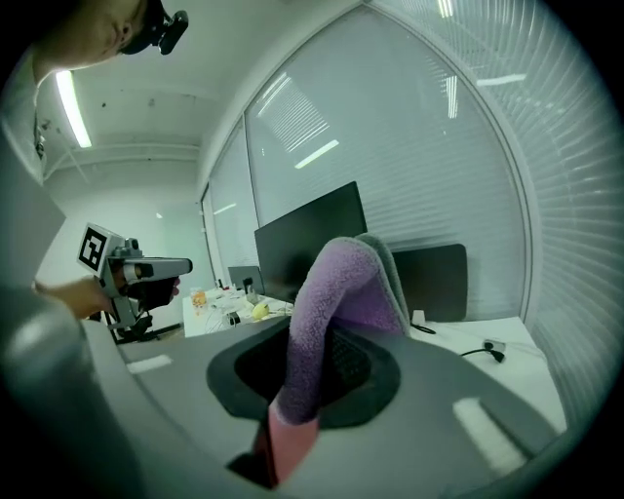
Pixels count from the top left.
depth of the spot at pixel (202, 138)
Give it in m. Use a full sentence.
The estimated depth of the spot at pixel (202, 138) from the camera is 2.272 meters.
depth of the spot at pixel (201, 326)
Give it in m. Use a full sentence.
The estimated depth of the spot at pixel (201, 326) from the camera is 0.696 meters.
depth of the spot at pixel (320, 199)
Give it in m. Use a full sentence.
The estimated depth of the spot at pixel (320, 199) from the camera is 0.448 meters.
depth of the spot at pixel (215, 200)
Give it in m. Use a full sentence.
The estimated depth of the spot at pixel (215, 200) from the camera is 1.799 meters.
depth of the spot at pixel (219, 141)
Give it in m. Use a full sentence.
The estimated depth of the spot at pixel (219, 141) from the camera is 1.498 meters.
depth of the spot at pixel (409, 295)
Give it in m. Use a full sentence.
The estimated depth of the spot at pixel (409, 295) from the camera is 0.425 meters.
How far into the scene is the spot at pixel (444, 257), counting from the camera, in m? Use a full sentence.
As far as I can tell, the spot at pixel (444, 257) is 0.339 meters from the camera.
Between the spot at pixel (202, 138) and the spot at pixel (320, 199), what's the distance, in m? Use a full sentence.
Measured point to point, the spot at pixel (202, 138) and the spot at pixel (320, 199) are 3.584 meters apart.
